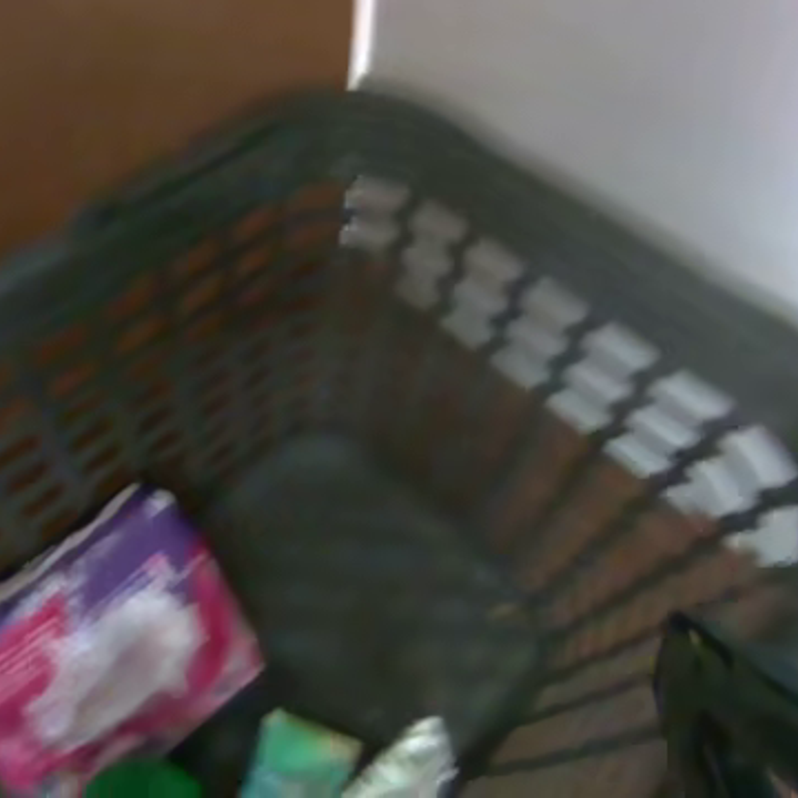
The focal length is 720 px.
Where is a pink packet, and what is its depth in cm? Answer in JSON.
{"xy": [103, 643], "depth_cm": 34.9}
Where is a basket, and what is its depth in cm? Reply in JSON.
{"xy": [604, 380], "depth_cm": 33.1}
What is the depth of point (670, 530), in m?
0.336
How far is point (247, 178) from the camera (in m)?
0.328
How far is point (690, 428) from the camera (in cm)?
30.9
